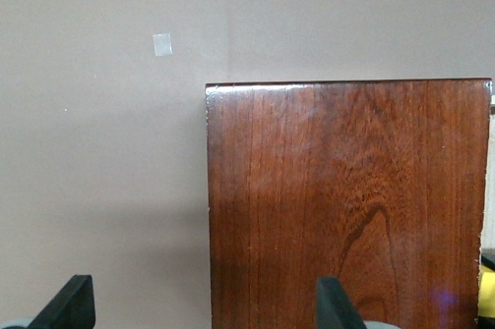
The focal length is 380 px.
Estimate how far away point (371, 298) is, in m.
0.359
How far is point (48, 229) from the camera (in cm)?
56.2
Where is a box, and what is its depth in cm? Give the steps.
Location: (348, 222)
Edge pixels: (210, 241), (479, 236)
Size in pixels = √((479 − 210)² + (241 − 236)²) = 269 px
Physical size ≈ 25.2 cm
Distance = focal length × physical size / size in pixels = 380 × 25.2 / 269 = 35.6 cm
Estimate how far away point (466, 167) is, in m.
0.345
